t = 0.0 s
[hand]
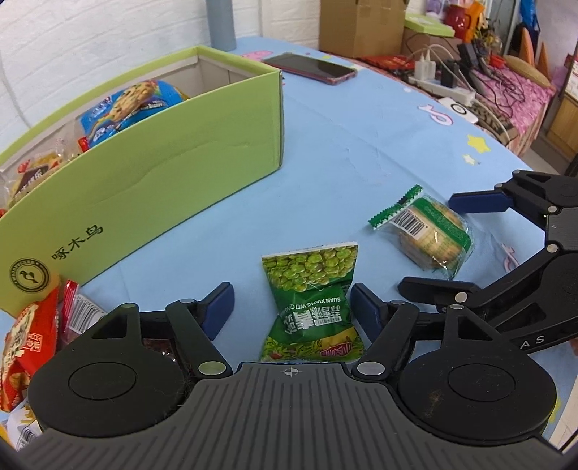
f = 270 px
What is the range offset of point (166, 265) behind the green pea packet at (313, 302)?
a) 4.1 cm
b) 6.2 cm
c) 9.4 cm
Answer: a
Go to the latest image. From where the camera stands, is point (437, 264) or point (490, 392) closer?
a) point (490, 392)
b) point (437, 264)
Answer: a
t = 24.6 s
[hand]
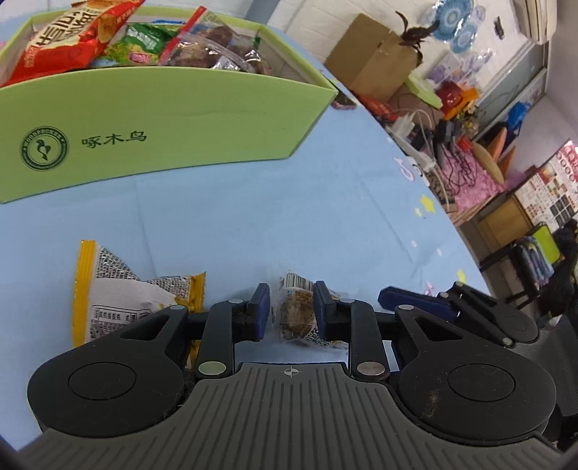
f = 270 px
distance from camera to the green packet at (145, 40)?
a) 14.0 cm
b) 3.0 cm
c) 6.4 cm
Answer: a
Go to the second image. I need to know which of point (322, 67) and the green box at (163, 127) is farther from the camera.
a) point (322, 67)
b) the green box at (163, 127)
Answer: a
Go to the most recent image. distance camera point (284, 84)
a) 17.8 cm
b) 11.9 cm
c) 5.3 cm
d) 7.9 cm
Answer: a
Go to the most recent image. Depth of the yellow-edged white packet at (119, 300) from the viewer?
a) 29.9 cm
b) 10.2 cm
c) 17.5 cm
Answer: b
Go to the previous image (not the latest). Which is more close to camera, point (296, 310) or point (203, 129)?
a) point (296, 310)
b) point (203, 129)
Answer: a
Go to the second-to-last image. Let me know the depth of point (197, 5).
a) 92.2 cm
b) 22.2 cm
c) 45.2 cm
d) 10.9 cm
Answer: c
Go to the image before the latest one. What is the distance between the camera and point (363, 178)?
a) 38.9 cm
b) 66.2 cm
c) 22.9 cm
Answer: c
